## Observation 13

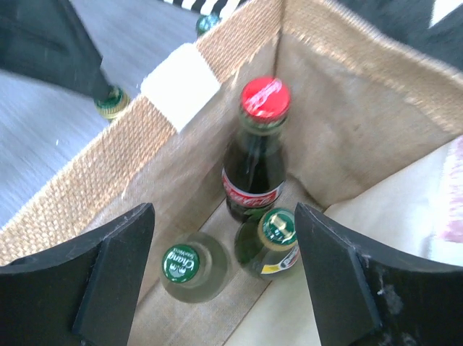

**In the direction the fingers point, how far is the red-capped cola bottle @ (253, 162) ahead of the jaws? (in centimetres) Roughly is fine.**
5

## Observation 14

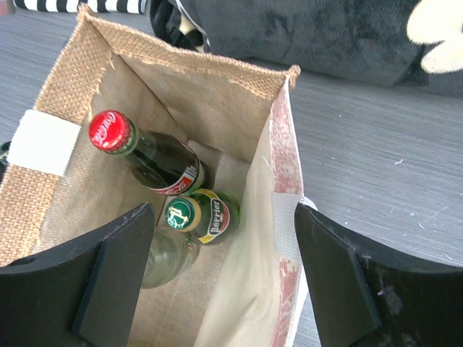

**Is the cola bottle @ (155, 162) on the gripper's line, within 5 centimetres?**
No.

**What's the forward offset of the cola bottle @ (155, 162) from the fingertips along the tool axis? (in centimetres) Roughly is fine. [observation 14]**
8

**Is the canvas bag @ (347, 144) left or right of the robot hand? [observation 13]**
right

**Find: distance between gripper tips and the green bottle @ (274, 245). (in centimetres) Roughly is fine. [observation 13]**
6

